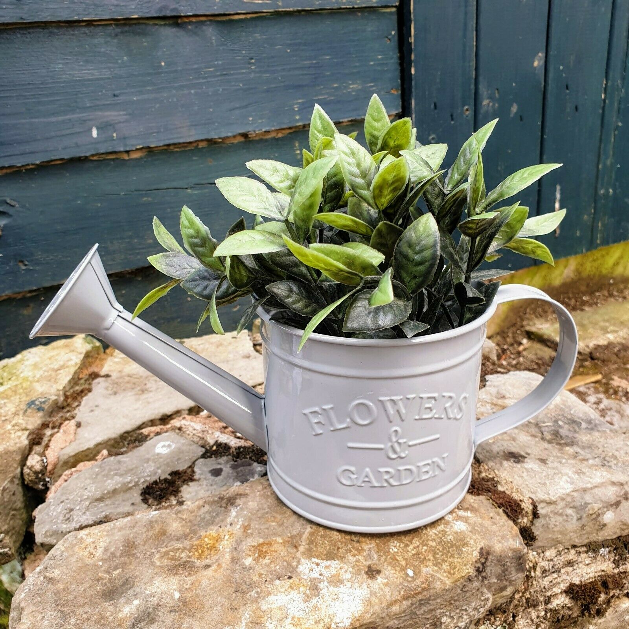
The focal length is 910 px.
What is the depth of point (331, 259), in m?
0.416
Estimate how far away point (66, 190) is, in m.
0.749
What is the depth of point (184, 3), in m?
0.725
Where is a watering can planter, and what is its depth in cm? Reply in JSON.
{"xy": [336, 403], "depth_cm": 46.4}
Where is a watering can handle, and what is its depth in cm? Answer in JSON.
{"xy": [548, 379], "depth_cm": 54.2}
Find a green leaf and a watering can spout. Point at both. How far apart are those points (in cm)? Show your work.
Green leaf: pixel (516, 183), depth ~ 46.2 cm
Watering can spout: pixel (149, 348), depth ~ 50.0 cm
Difference across the image ~ 21.2 cm
Depth difference = 50.0 - 46.2 = 3.8 cm
Straight-line distance = sqrt(difference across the image**2 + depth difference**2) = sqrt(21.2**2 + 3.8**2) = 21.5 cm
